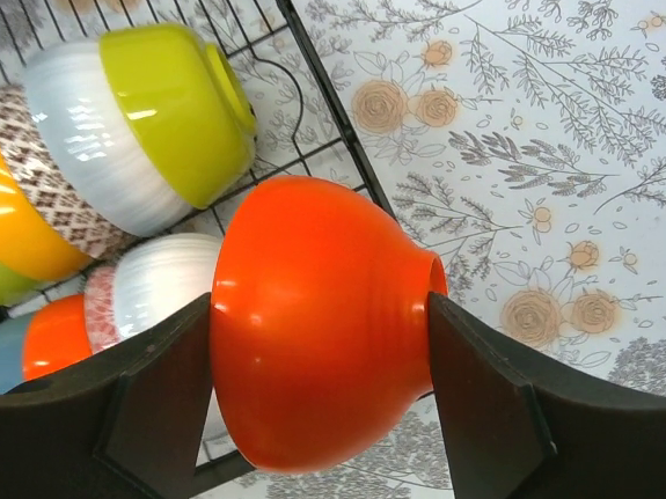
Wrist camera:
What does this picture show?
A black gripper is around a shiny orange bowl beside a black wire rack of colorful bowls, on a white surface with a floral pattern.
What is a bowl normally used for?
Holding or serving food
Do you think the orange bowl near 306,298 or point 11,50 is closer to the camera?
orange bowl near 306,298
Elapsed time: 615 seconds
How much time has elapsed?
The elapsed time is 615 seconds.
